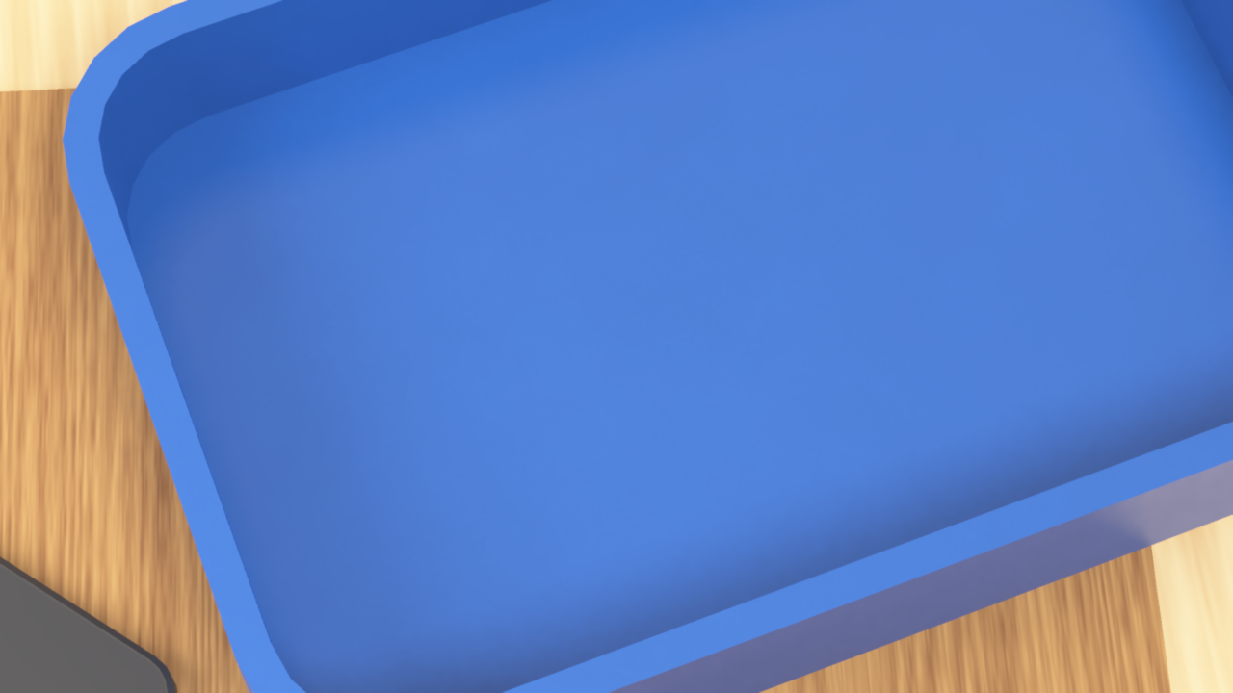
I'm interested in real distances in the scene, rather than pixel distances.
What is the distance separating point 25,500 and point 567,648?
12.3cm

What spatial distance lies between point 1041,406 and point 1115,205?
53 millimetres

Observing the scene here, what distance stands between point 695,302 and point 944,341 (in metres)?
0.056

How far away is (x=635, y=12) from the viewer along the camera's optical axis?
681mm

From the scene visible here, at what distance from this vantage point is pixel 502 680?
2.029ft

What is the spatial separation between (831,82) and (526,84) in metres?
0.070

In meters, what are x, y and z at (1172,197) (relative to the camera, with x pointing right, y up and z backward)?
(0.126, 0.034, -0.662)

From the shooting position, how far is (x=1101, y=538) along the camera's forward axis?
613 millimetres

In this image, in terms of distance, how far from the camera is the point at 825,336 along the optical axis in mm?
649

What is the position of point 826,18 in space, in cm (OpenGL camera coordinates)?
(4.9, 7.6, -68.1)

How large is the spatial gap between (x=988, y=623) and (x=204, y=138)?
0.208 meters

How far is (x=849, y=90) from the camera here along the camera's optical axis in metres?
0.673

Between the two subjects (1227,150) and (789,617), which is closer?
(789,617)

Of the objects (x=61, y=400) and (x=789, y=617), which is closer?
(x=789, y=617)

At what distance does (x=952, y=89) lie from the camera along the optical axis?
673 millimetres

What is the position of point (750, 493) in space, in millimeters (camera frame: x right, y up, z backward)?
(29, -32, -635)

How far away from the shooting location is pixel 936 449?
639 mm

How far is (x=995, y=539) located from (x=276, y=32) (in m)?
0.196

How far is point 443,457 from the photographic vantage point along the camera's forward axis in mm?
638

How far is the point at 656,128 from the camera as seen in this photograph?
0.669 metres
